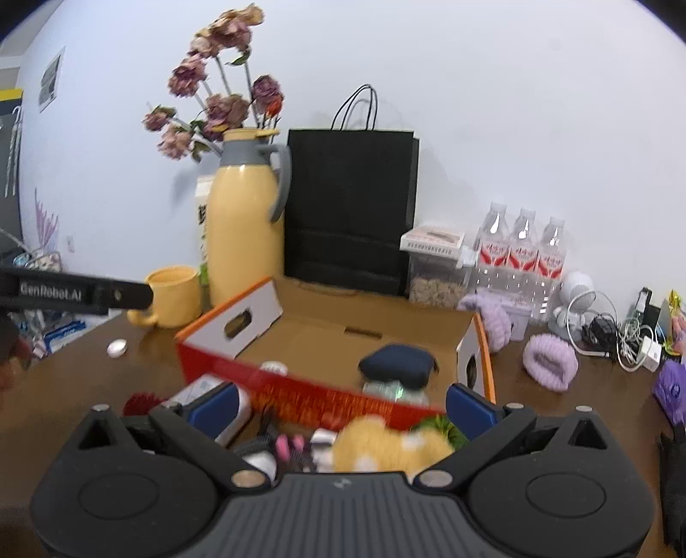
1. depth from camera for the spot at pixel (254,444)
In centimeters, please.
25.4 centimeters
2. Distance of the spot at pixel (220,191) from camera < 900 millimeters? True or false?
true
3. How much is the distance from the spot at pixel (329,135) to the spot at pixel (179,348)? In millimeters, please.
453 millimeters
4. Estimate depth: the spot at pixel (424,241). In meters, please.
0.492 meters
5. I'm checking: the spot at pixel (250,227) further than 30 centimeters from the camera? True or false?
true
